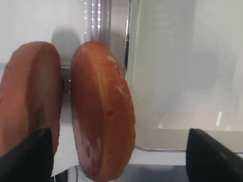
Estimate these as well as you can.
[INFO] lateral correction for the white tray located at (179, 51): right by 5.5 cm
[INFO] the white tray located at (179, 51) depth value: 21.1 cm
[INFO] wrist image vertical delta from the gripper axis to the white tray located at (179, 51): up by 2.0 cm
